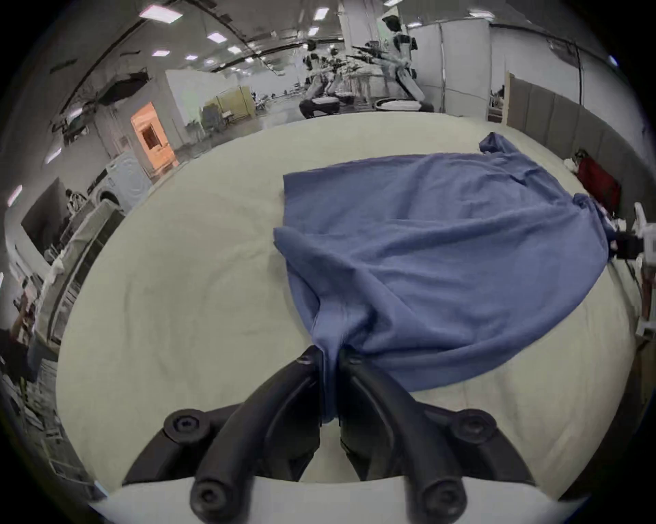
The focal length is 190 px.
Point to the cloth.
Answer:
[425,249]

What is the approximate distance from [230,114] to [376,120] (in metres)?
7.148

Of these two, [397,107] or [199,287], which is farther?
[397,107]

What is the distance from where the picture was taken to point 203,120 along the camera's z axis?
4083mm

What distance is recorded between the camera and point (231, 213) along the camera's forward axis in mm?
265

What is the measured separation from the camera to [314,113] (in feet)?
8.946

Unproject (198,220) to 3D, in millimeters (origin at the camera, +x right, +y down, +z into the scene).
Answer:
(-219, -71, 276)

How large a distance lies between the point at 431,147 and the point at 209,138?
6688 millimetres

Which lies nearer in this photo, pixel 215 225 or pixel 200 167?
pixel 215 225

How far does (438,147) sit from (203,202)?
0.508 metres

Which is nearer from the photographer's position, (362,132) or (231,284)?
(231,284)

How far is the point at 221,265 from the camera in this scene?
197 mm

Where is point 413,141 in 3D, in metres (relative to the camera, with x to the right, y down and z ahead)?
(0.198, -0.285, 0.368)

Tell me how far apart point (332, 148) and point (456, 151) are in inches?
10.89

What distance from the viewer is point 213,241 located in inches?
8.99

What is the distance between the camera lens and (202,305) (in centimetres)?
16.9

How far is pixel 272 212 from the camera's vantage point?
0.245m

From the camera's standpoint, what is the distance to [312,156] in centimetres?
36.0
